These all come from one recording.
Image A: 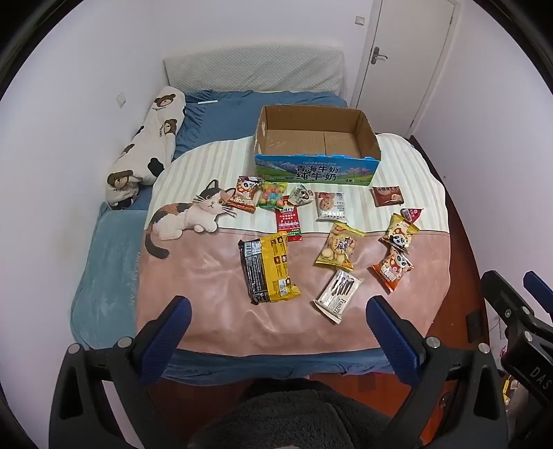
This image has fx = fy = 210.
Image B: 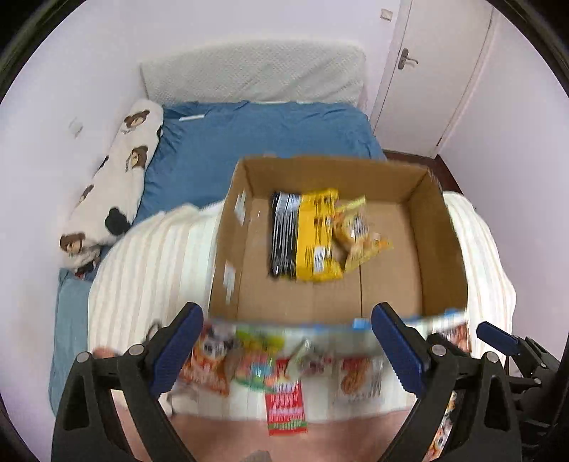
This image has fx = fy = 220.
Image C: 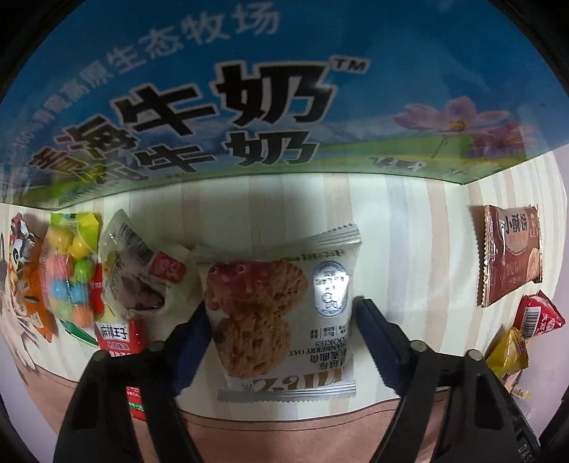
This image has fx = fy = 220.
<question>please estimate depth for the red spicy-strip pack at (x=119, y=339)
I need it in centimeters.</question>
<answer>~10.0 centimeters</answer>
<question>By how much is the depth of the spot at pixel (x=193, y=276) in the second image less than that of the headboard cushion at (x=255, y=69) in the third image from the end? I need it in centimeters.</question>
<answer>97.9 centimeters</answer>
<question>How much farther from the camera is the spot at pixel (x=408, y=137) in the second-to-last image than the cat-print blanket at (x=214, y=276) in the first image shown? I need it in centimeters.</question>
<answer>119.2 centimeters</answer>
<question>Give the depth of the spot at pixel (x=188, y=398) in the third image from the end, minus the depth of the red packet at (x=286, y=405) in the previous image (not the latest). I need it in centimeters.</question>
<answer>66.0 centimeters</answer>
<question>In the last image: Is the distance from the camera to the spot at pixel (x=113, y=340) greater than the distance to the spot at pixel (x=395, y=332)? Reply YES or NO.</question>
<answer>YES</answer>
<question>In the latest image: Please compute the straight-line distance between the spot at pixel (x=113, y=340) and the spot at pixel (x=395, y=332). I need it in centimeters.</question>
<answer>~16.4 centimeters</answer>
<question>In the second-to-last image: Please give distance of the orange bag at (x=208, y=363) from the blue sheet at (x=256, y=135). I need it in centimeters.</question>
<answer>~108.1 centimeters</answer>
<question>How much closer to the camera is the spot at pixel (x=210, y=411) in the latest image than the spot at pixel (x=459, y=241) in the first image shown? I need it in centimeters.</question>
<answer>128.3 centimeters</answer>
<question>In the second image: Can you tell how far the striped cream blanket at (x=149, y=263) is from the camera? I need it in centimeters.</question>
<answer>~34.0 centimeters</answer>
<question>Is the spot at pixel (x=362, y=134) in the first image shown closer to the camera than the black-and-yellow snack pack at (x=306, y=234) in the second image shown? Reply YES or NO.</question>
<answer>NO</answer>
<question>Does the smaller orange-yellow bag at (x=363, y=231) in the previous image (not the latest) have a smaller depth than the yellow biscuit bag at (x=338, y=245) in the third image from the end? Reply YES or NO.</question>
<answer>YES</answer>
